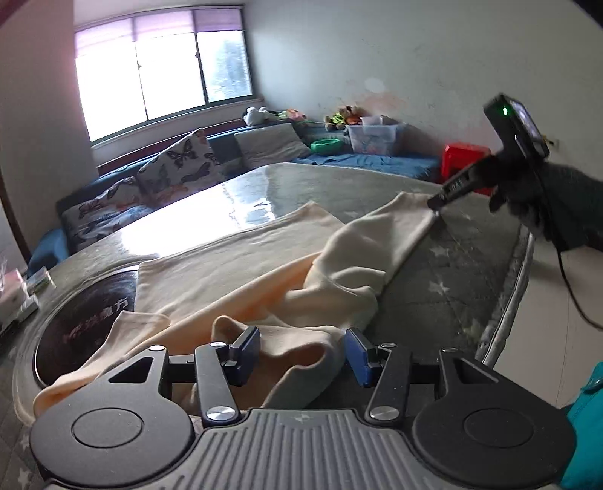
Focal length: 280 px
Find the depth of pixel (235, 169). Report lengths in metres. A rough figure will do.
Approximately 2.2 meters.

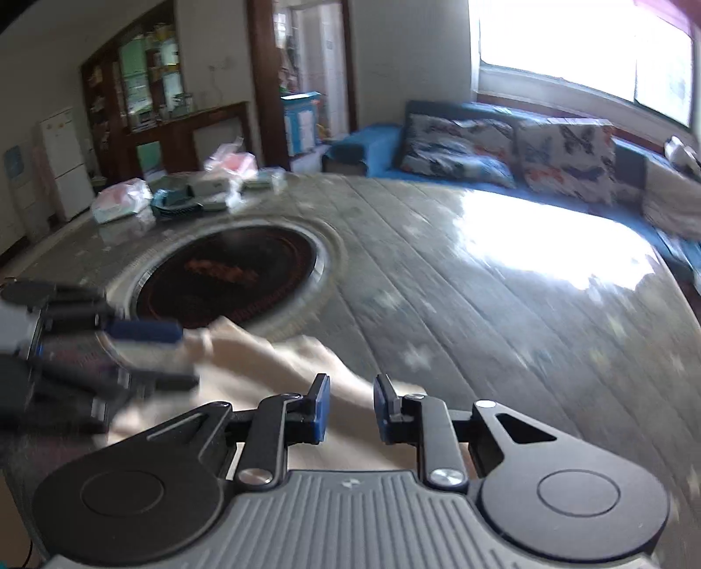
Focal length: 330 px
Find the depth of pixel (142, 101). Report lengths in metres. A rough figure will do.
Approximately 3.2 meters.

